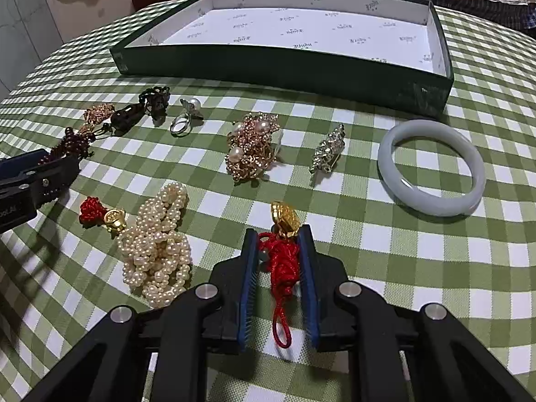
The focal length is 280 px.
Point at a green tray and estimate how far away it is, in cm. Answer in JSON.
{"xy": [285, 69], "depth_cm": 19.7}
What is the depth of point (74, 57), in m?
0.387
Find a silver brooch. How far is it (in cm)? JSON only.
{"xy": [328, 147], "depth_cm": 15.5}
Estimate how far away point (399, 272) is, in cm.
11.1
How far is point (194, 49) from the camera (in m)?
0.209
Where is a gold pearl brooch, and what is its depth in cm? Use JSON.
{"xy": [253, 147], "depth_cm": 15.4}
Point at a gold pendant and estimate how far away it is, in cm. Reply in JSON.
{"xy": [284, 218], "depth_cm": 12.7}
